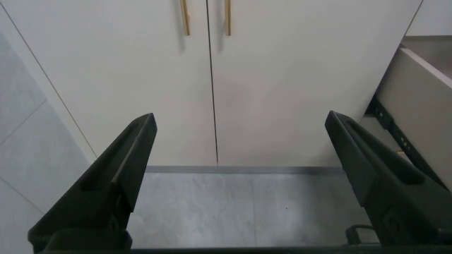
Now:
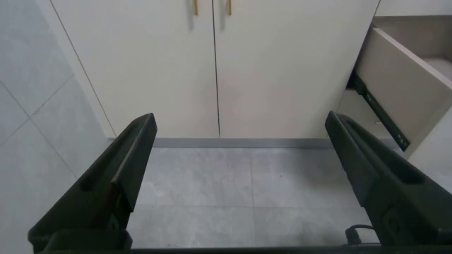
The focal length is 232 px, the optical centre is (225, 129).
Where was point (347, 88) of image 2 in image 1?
[367, 114]
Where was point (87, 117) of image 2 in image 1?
[64, 147]
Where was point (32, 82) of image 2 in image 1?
out of view
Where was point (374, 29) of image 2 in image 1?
[402, 49]
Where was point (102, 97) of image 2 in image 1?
[82, 124]
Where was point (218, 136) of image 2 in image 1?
[216, 164]
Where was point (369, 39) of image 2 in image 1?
[395, 61]
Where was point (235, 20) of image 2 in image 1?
[236, 41]
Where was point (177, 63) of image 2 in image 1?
[167, 88]
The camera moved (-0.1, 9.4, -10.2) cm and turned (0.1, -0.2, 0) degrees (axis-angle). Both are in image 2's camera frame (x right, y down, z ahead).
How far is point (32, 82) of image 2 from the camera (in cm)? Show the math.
Same point in image 1: out of view, so can't triangulate
Depth by eye ≈ 55.8 cm
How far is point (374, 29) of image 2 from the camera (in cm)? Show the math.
Same point in image 1: (402, 49)
Lens distortion: small
Without the rotation = (402, 49) rotated by (-0.1, 0.2, 0) degrees = (403, 49)
Shift in x = 403 − 374 = 29 px
Pixels from centre = 403 − 225 = 178 px
Depth = (focal length × move right − pixels from centre × move ahead) / shift = (232 × (-0.1) − 178 × (-10.2)) / 29 = (-23.2 − (-1815.6)) / 29 = 1792.4 / 29 = 61.8 cm
